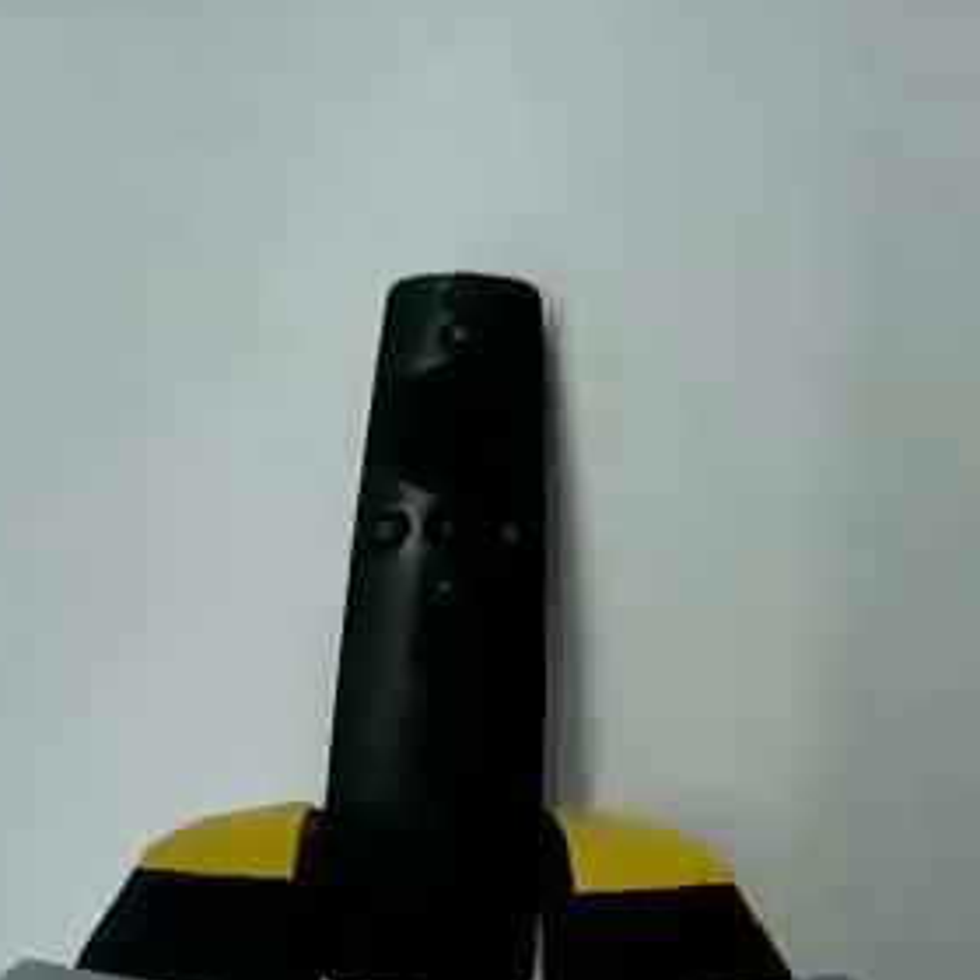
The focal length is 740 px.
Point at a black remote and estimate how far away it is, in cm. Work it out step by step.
Position in the image: (446, 589)
Edges: (343, 621), (544, 651)
Size in the image = √((544 - 343)² + (651 - 621)²) = 203 px
Real size ≈ 3.6 cm
Depth = focal length · real size / size in the image = 740 · 3.6 / 203 = 13.1 cm
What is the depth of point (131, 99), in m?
0.264
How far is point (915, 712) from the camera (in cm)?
13.0
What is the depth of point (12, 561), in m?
0.187
